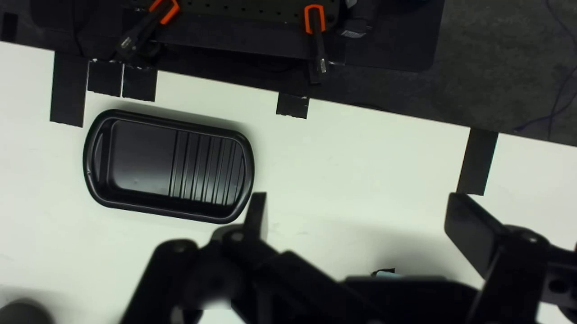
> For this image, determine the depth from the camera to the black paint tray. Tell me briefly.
53 centimeters.
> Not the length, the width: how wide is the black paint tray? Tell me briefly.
It measures about 15 centimeters.
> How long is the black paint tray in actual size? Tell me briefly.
Probably 26 centimeters.
